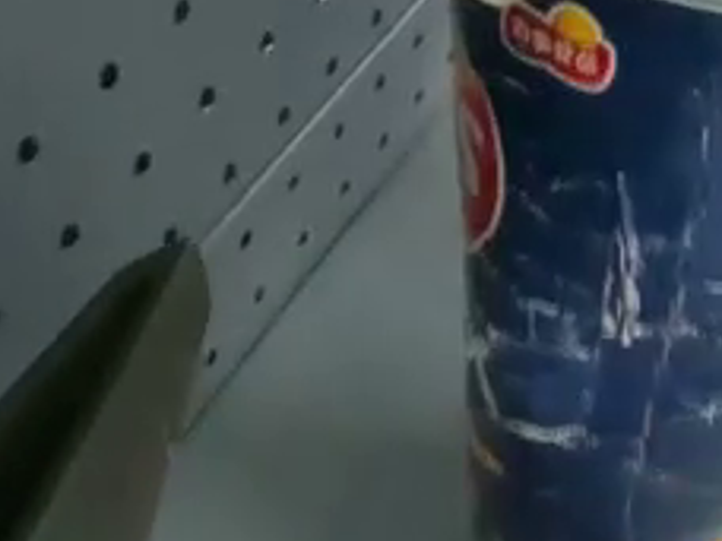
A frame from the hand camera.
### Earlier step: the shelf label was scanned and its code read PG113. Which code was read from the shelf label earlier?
PG113

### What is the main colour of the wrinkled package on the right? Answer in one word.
Blue

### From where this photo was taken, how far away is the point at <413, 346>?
~30.7 centimeters

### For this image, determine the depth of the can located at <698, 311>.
~12.1 centimeters

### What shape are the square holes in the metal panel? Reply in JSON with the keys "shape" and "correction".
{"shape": "round", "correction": "The holes in the panel are round, not square."}

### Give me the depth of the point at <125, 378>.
~10.6 centimeters

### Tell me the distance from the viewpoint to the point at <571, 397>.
~14.3 centimeters

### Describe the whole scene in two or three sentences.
A crinkled, shiny package with a small logo stands on the right, over a plain pale surface. On the left, a perforated panel dotted with holes runs diagonally away from the camera. A dark, tapered gripper finger reaches in from the lower left.

